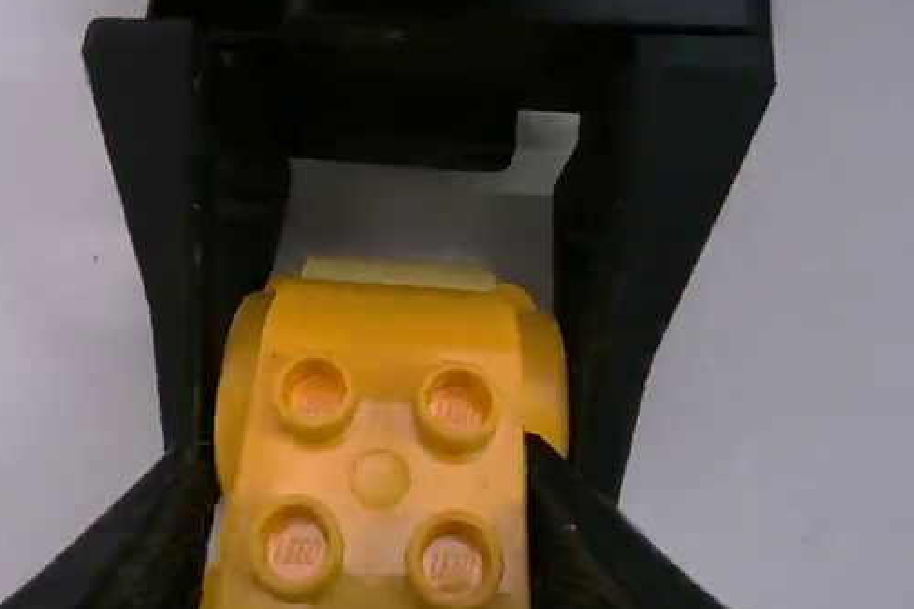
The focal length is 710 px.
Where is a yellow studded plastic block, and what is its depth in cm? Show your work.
Pixel: (378, 404)
Opposite edges: (216, 450), (524, 475)
Size in pixels = √((524 - 216)² + (475 - 450)²) = 309 px
True size ≈ 3.9 cm
Depth = focal length · true size / size in pixels = 710 · 3.9 / 309 = 9.0 cm
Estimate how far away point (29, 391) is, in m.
0.147
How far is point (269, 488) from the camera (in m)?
0.084
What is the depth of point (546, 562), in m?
0.076
